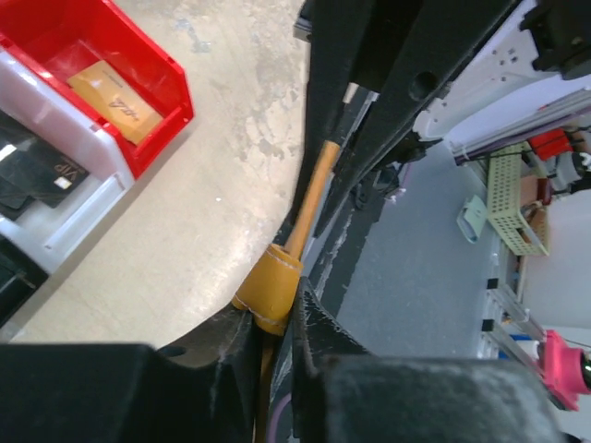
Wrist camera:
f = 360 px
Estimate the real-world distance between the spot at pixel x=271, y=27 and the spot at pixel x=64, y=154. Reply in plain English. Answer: It's about 42.0cm.
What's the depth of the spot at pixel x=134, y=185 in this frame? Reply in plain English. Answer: Looks like 41.2cm.
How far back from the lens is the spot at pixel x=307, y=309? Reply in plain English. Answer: Looks like 10.5cm.
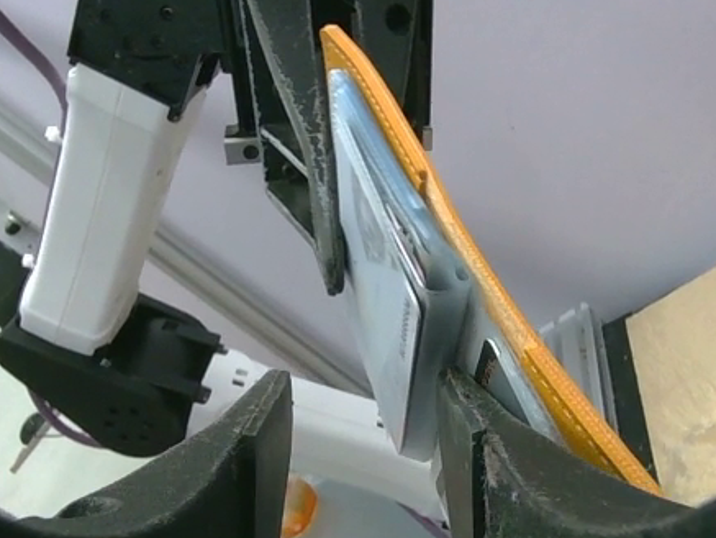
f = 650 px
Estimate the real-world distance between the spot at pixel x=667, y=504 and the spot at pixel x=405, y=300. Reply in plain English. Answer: It's about 7.0cm.
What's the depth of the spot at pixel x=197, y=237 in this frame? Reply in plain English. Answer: Looks like 76.4cm.
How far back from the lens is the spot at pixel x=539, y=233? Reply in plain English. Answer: Looks like 68.0cm.
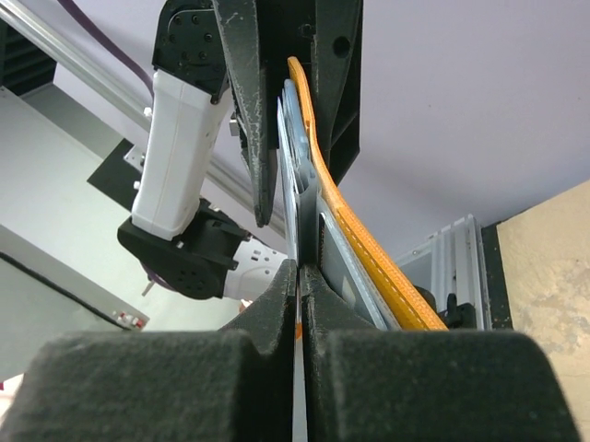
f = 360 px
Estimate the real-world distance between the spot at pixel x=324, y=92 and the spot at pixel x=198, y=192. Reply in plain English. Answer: It's about 26.2cm.
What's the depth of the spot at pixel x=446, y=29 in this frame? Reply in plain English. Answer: Looks like 47.8cm.
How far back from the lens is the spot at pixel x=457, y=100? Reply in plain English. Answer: Looks like 53.7cm.
